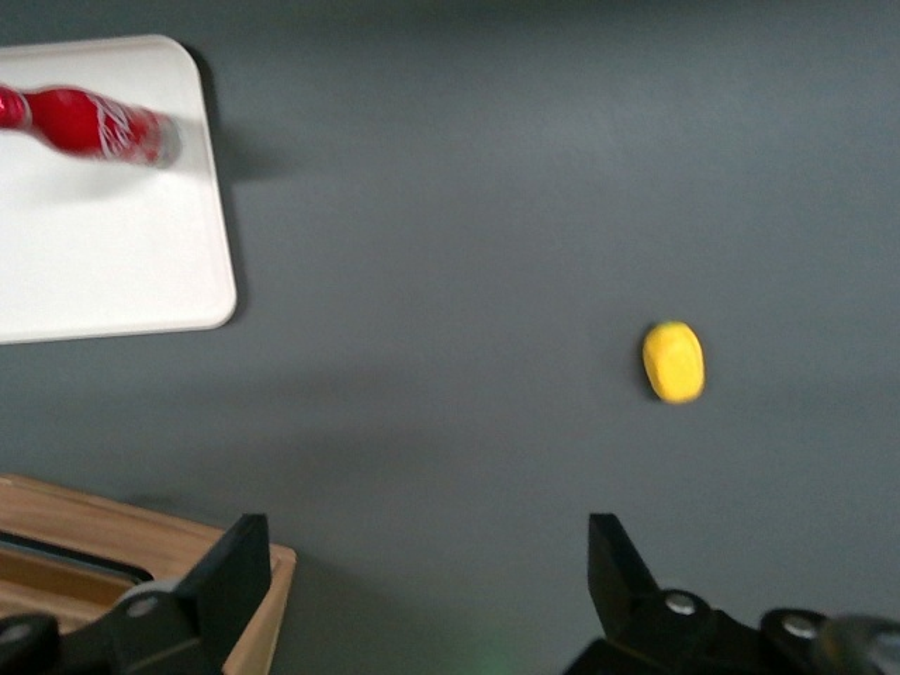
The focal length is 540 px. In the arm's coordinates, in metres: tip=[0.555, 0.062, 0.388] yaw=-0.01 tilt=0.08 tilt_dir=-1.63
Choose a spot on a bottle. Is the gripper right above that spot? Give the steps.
Bottle: at (79, 123)
Spot straight below the gripper: (449, 308)
Gap right in the picture ≈ -0.260 m
Gap up in the picture ≈ 0.159 m
Picture right, in the arm's axes = (cos(yaw), sin(yaw)) = (cos(-0.01), sin(-0.01)) = (1.000, -0.010)
Picture up, in the arm's axes = (-sin(yaw), cos(yaw)) = (0.010, 1.000)
Move = gap right × picture right + gap up × picture up = -0.260 × (1.000, -0.010) + 0.159 × (0.010, 1.000) = (-0.258, 0.162) m
Goal = tip + move = (0.555, 0.062) + (-0.258, 0.162) = (0.297, 0.224) m
Length of the move = √((-0.258)² + 0.162²) = 0.305 m
Lined up (within 0.02 m)? 0.305 ≥ 0.02, so no
